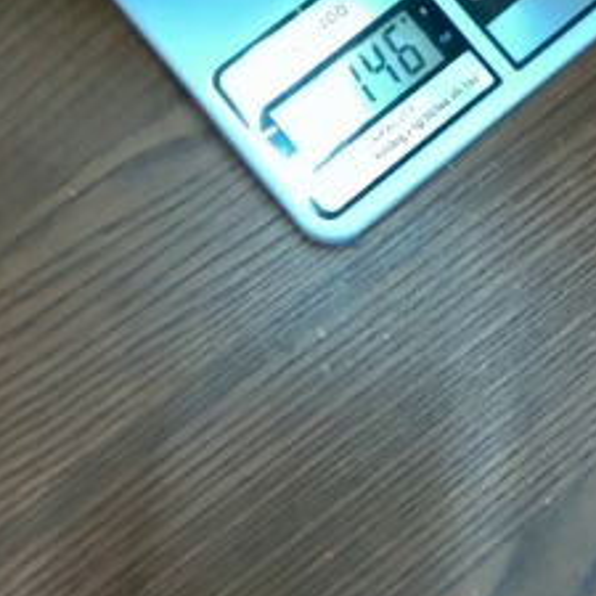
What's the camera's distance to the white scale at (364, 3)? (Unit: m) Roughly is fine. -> That's 0.26m.
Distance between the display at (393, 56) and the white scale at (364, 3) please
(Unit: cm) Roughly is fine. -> I get 2cm.
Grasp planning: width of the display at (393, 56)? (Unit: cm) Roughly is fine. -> It measures about 2cm.
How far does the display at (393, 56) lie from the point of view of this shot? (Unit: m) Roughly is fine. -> I'd estimate 0.26m.
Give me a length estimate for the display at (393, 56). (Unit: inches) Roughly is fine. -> It measures roughly 2in.
